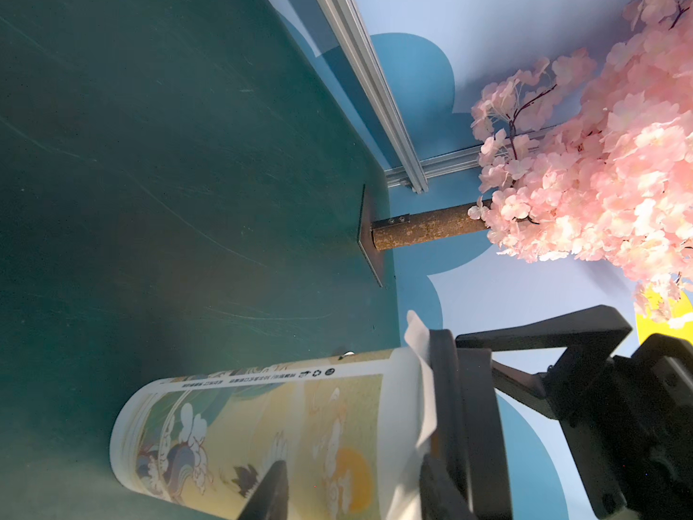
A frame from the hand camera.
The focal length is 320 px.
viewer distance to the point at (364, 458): 9.9 cm
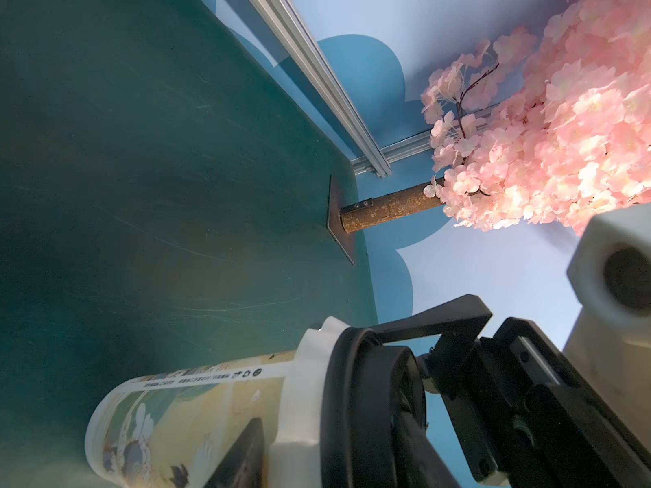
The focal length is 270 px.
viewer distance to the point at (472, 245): 67.4 cm
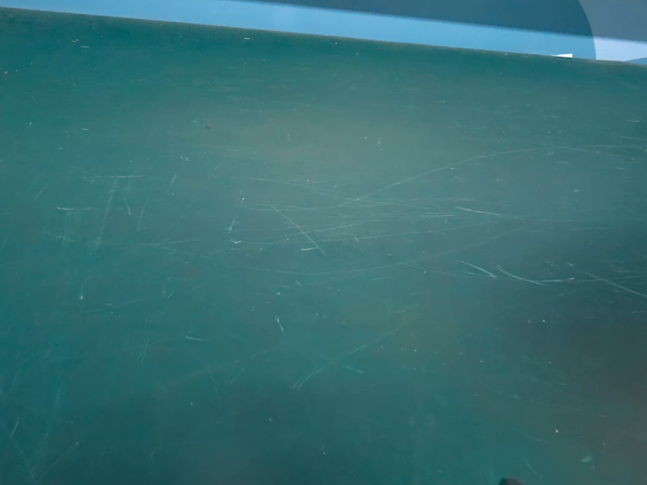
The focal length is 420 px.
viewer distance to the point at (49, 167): 22.2 cm
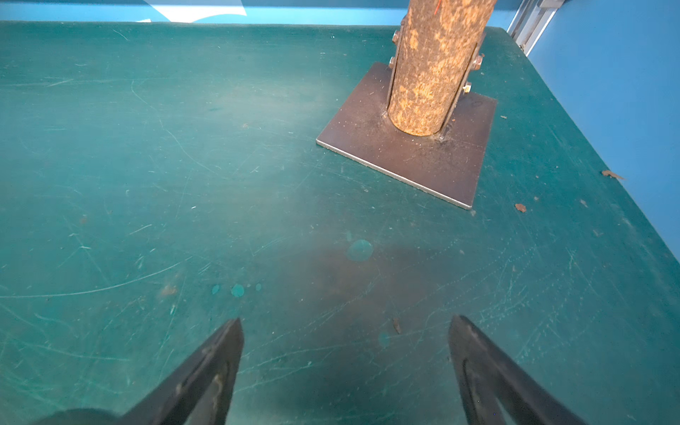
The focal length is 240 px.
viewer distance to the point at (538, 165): 24.0 cm
